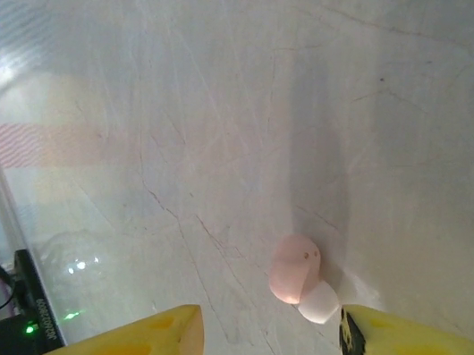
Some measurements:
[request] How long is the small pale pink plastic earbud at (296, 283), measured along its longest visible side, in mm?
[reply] 28 mm.
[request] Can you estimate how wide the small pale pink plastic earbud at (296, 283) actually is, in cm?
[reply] 1.7 cm.
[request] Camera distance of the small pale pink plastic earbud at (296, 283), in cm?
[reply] 11.0 cm.
